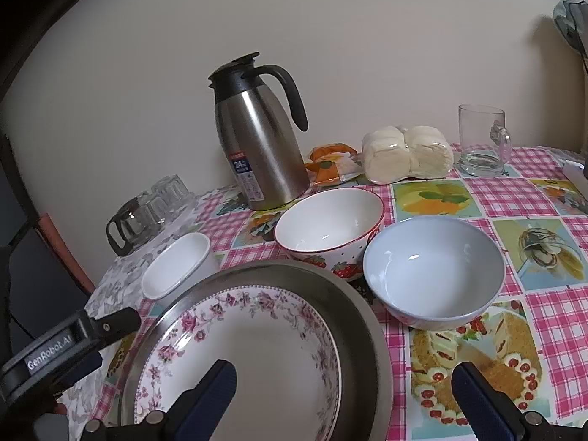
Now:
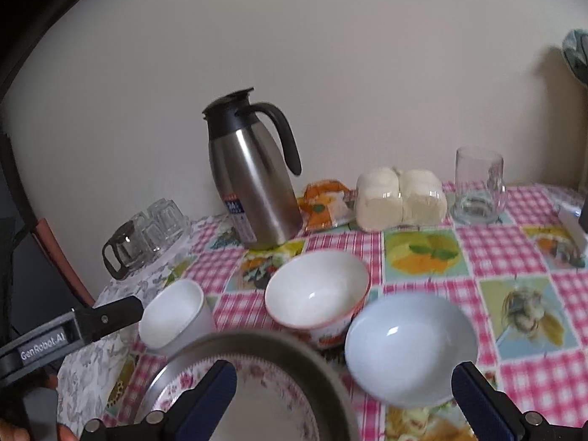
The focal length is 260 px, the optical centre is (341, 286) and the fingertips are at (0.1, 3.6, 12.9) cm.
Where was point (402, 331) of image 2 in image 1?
[424, 254]
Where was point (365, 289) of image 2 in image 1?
[379, 217]
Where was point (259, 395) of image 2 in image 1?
[270, 331]
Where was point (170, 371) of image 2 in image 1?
[172, 314]
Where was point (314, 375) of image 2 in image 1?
[330, 294]
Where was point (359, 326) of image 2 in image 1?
[377, 248]
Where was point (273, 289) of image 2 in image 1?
[283, 225]
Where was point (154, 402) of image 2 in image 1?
[153, 347]
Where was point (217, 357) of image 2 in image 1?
[222, 295]
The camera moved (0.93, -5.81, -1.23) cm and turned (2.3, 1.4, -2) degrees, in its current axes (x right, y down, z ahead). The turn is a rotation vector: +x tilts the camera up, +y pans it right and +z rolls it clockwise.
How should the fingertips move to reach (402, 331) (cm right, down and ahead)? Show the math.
Match in image 1: (424, 254)
Lens distortion: small
Corrected for the turn = (424, 254) rotated by (-2.3, -1.4, 2) degrees = (418, 268)
Parallax in y = 268 − 331 = -63 px
Pixels from centre = 268 − 286 = -18 px
Depth = (focal length × move down − pixels from centre × move ahead) ÷ parallax = (260 × (-5.81) − (-18) × (-1.23)) ÷ (-63) = (-1510.6 − 22.14) ÷ (-63) = -1532.74 ÷ (-63) = 24.3 cm
Right of the camera ≈ 5.8 cm
Down from the camera ≈ 4.4 cm
Offset = (right, down, depth) − fingertips = (5.8, 4.4, 24.3) − (0.1, 3.6, 12.9) = (5.7, 0.8, 11.4) cm
Between the fingers? no
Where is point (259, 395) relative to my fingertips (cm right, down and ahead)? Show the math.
Match in image 1: (270, 331)
Lens distortion: too large to triangulate
Depth by eye ≈ 21.8 cm
Right of the camera ≈ -7.6 cm
Down from the camera ≈ 10.1 cm
Offset = (right, down, depth) − fingertips = (-7.6, 10.1, 21.8) − (0.1, 3.6, 12.9) = (-7.7, 6.5, 8.9) cm
Between the fingers? no
